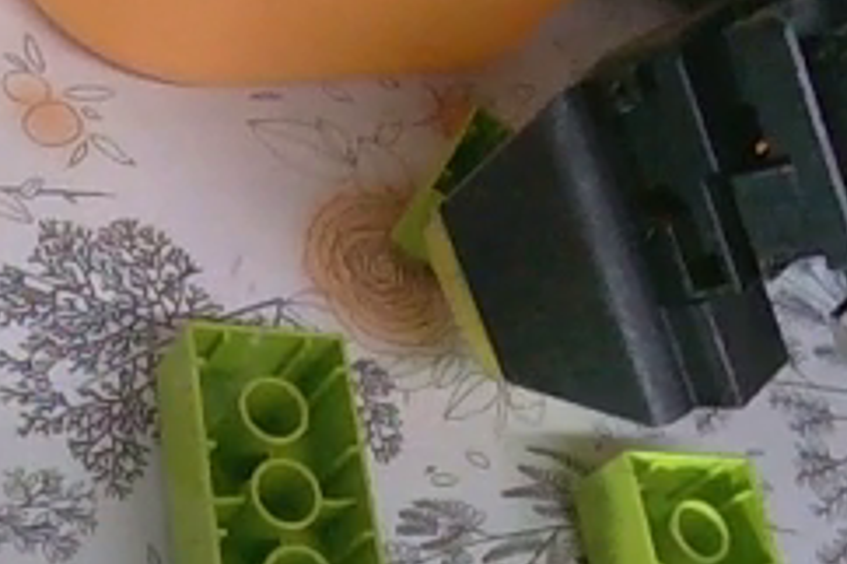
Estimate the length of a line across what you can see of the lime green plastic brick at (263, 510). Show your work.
Actual size ~ 3.5 cm
Opposite edges: (173, 520), (371, 499)
Size in pixels = sqrt((371 - 173)**2 + (520 - 499)**2) = 199 px
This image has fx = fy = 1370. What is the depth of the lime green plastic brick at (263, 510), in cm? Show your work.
Distance = focal length * actual size / size in pixels = 1370 * 3.5 / 199 = 24.1 cm
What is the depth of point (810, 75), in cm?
20.8
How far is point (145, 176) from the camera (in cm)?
28.5
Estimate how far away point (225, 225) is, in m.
0.29
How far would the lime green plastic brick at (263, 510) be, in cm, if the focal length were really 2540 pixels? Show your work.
Distance = focal length * actual size / size in pixels = 2540 * 3.5 / 199 = 44.7 cm
